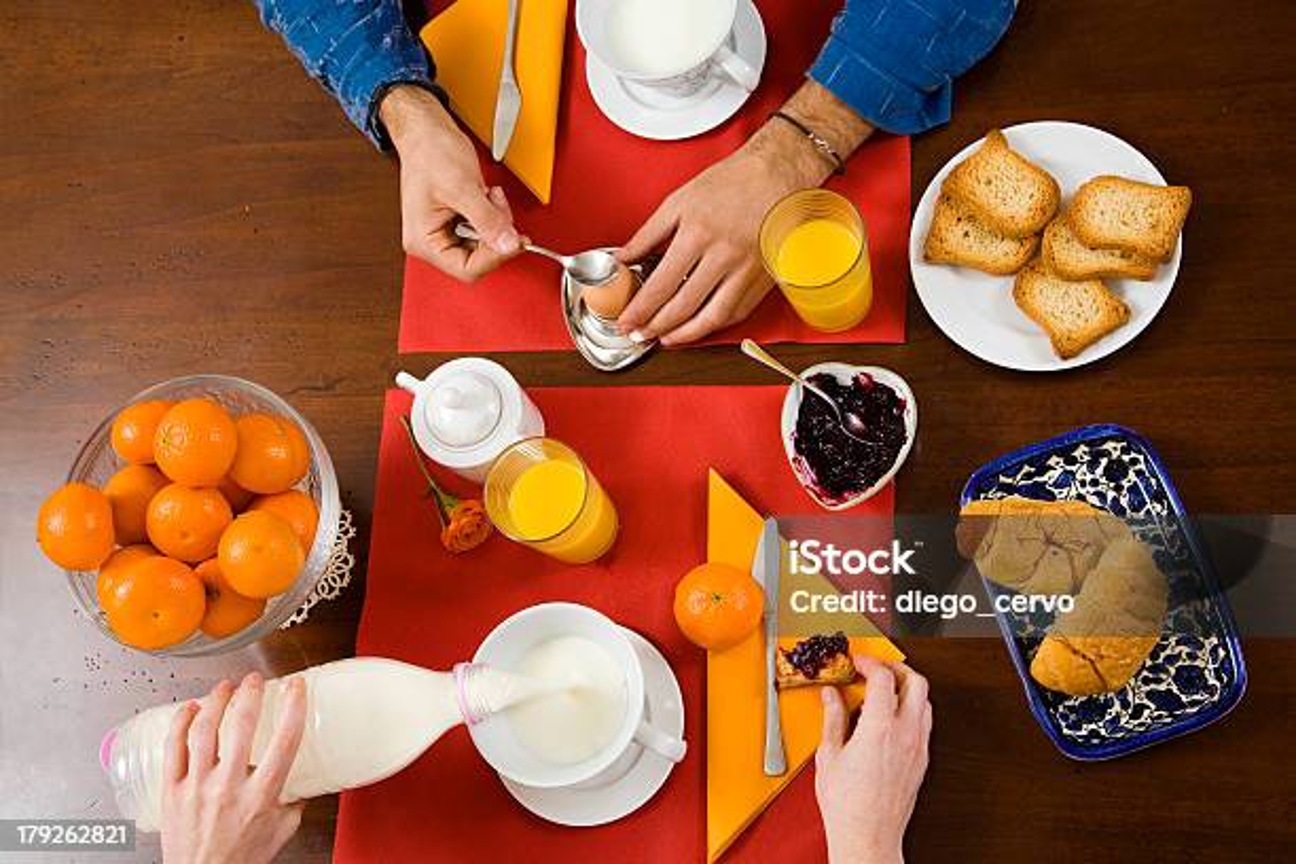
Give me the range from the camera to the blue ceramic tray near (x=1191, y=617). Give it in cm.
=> 138.2cm
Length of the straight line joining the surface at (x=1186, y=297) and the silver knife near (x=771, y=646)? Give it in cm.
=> 40.3cm
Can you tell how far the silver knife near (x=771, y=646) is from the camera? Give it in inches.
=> 56.8in
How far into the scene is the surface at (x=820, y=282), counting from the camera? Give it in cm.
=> 144.6cm
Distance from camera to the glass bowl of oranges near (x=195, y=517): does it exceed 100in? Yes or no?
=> no
